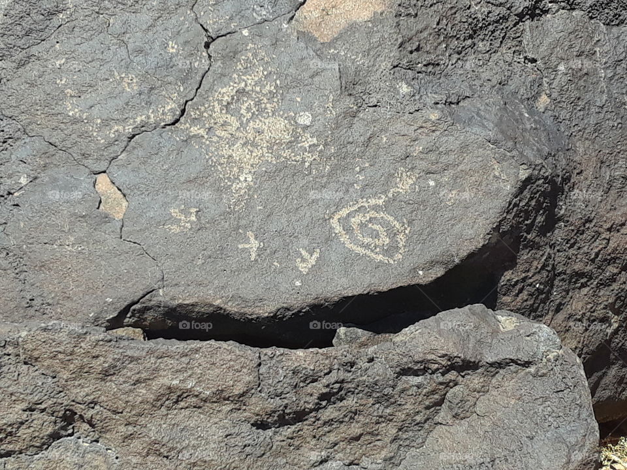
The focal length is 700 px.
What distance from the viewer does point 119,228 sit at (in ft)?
5.27

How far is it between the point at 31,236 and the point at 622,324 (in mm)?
1564

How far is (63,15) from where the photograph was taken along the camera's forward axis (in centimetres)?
173

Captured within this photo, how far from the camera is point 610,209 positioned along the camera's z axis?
1.84 m

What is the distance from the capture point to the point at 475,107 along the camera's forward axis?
5.68ft

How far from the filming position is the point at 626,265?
6.18 ft

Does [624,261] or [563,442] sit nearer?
[563,442]

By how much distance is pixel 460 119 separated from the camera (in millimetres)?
1694

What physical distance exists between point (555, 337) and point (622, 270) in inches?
16.2

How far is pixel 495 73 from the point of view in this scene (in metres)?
1.81

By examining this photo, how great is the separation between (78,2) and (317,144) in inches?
27.2

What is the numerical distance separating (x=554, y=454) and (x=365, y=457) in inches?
16.4

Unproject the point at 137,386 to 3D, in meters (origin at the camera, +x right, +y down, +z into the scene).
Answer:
(-0.39, 0.33, 1.55)

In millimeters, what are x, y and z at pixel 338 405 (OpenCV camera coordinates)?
(57, 387, 1598)

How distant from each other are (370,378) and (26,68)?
3.60 feet

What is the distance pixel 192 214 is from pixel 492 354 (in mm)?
753

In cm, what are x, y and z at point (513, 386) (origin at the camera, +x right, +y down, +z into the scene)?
(45, 34, 160)

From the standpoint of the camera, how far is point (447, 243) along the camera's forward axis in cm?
162

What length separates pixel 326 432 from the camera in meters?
1.60
